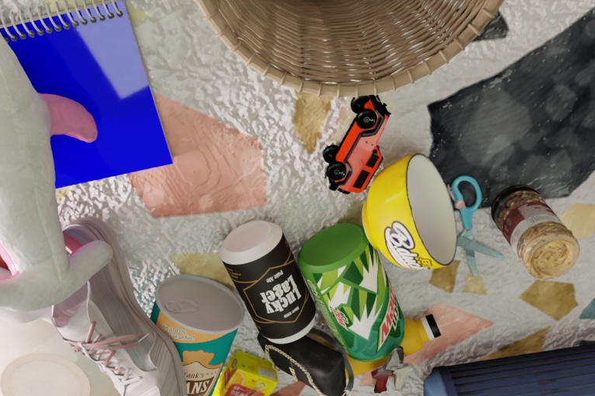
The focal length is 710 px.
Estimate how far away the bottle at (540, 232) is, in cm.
74.2
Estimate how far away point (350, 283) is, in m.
0.74
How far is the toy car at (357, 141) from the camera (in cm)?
70.3
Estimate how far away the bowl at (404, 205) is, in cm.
72.3
